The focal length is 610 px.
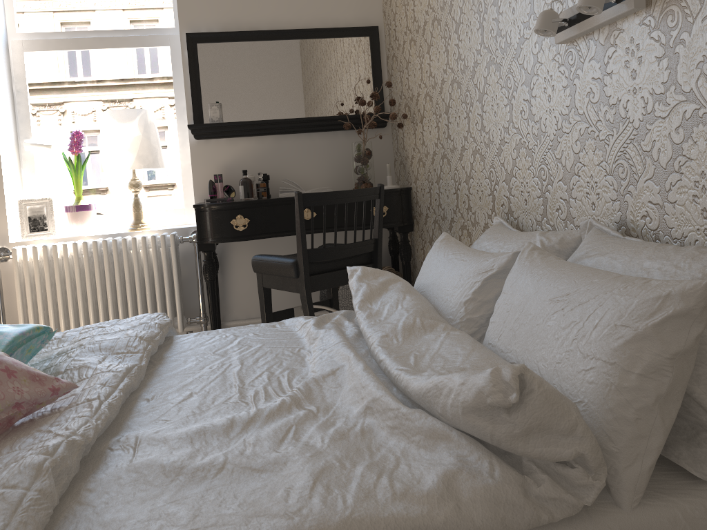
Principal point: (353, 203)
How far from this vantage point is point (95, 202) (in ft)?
11.4

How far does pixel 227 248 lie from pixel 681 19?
8.64 ft

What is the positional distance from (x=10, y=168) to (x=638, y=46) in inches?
124

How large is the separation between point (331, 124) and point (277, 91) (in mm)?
351

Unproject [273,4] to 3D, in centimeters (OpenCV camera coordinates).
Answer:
(-44, -110, 335)

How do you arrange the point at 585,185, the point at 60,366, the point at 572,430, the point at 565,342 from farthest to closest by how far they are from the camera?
the point at 585,185 → the point at 60,366 → the point at 565,342 → the point at 572,430

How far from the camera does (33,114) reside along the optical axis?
340cm

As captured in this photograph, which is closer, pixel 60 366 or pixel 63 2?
pixel 60 366

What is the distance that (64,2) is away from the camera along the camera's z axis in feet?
11.3

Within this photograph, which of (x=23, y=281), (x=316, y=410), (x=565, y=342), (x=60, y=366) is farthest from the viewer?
(x=23, y=281)

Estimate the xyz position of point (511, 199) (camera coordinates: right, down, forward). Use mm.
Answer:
(507, -13, 1958)

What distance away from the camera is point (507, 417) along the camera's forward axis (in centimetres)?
79

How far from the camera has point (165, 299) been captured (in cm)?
330

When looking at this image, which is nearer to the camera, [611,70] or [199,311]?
[611,70]

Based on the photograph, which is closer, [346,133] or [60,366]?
[60,366]

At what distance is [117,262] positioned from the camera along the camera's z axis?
3.10 meters

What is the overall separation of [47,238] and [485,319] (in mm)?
2667

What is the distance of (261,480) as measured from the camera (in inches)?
33.7

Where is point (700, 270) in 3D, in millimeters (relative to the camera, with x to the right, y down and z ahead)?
(546, 105, 959)

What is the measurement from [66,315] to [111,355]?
1.95 meters

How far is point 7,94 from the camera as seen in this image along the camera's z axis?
3.30 metres

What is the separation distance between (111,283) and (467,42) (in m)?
2.13

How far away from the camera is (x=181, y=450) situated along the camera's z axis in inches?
37.8
